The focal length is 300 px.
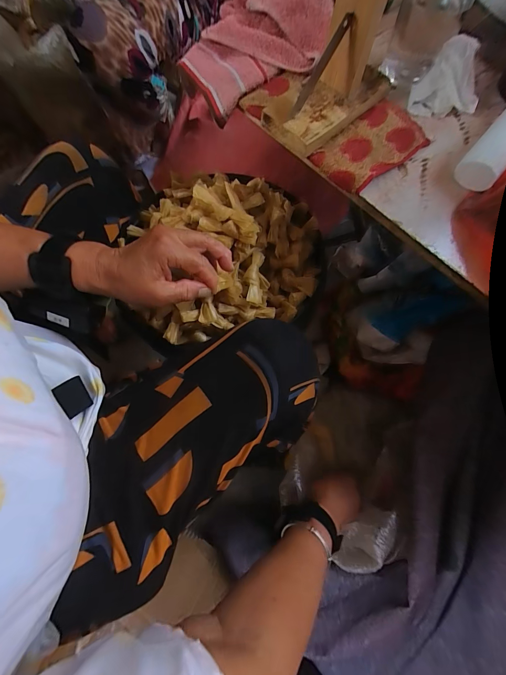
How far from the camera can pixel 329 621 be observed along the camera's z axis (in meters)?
0.441

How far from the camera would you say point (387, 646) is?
400 millimetres

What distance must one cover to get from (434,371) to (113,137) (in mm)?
745

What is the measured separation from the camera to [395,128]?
1.134ft

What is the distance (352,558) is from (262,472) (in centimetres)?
26.1

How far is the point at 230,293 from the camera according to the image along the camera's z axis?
37.8 centimetres

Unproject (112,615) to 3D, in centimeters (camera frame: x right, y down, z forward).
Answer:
(-11.4, 22.5, 24.6)

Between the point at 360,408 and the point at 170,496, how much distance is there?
0.372 m

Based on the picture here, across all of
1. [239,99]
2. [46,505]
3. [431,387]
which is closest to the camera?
[46,505]

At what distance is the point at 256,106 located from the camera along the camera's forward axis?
14.54 inches

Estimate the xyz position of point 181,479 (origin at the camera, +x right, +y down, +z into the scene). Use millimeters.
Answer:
(-63, 126, 268)

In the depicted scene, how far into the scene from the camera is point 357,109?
0.346 metres

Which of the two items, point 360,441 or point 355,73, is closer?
point 355,73

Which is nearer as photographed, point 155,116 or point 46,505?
point 46,505

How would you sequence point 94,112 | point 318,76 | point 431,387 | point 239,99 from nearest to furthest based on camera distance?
point 318,76
point 239,99
point 431,387
point 94,112

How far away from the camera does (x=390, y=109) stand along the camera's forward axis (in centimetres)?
35.5

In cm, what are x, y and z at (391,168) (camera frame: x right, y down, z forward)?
(15.2, -18.5, 33.3)

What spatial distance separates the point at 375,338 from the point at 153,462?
357mm

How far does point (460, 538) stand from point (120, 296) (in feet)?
1.708

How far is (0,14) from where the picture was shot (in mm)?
612

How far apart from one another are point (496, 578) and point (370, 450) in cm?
19.8

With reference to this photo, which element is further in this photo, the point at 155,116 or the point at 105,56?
the point at 155,116

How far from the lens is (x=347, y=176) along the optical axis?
327 millimetres
